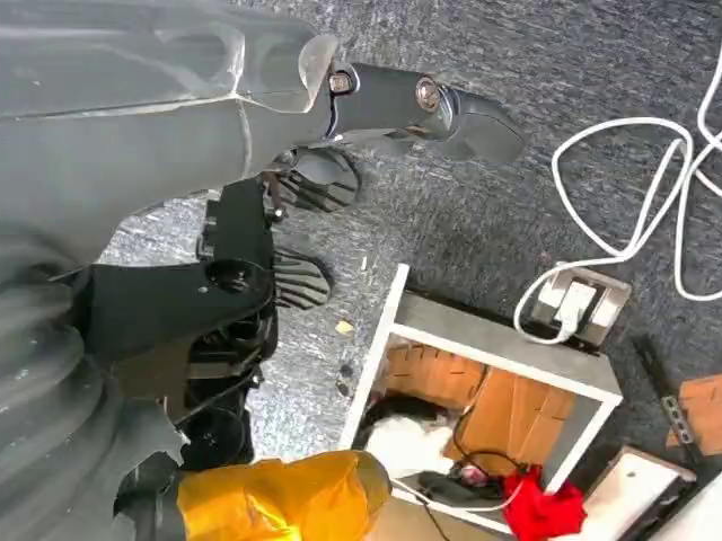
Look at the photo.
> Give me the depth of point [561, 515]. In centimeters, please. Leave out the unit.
85.7
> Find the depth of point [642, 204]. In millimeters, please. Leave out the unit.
734
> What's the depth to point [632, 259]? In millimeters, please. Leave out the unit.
769
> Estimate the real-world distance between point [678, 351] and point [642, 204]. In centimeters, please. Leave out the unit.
28.9
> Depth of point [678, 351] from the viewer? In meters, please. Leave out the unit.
0.814
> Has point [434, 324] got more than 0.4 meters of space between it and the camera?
yes
